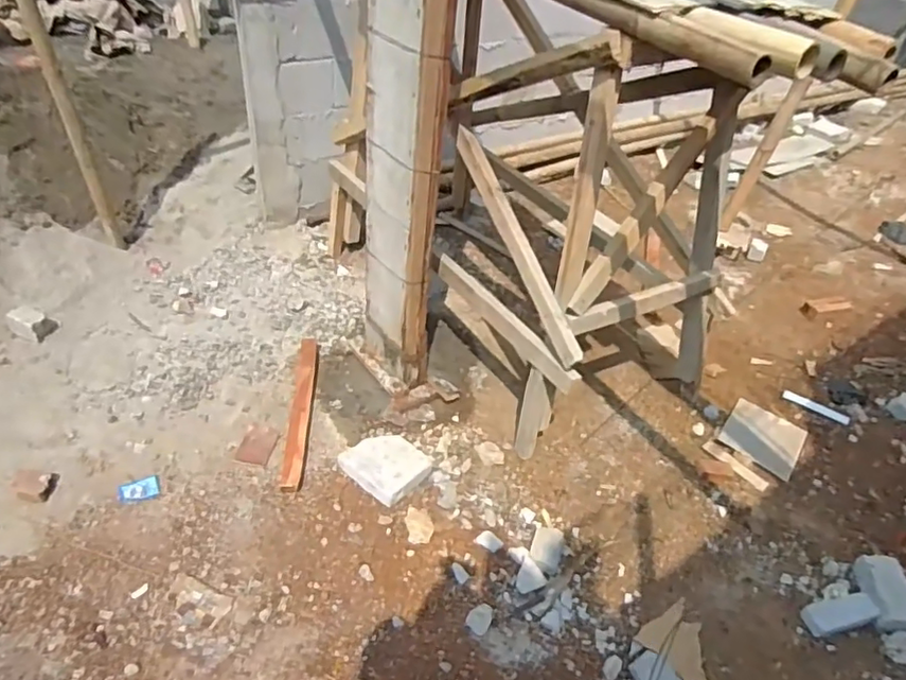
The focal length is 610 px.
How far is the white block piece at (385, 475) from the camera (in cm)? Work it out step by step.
Edge pixels: (358, 442), (414, 488)
True size ≈ 23.2 cm
Size in pixels = √((414 - 358)² + (488 - 442)²) = 72 px
Depth = focal length · true size / size in pixels = 610 · 23.2 / 72 = 196.6 cm
